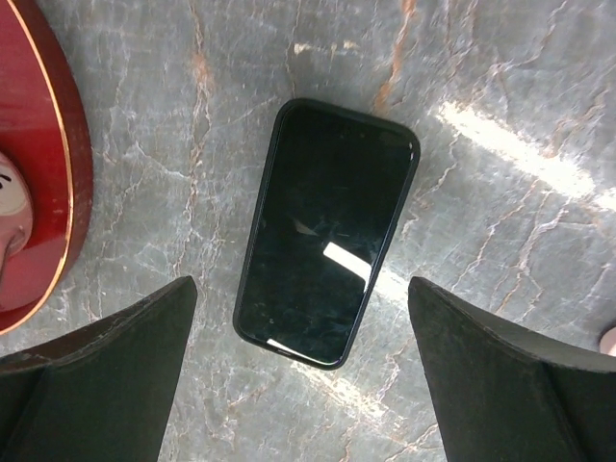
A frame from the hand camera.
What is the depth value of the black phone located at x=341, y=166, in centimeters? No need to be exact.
~19 centimeters
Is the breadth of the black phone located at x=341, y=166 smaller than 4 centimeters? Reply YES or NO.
NO
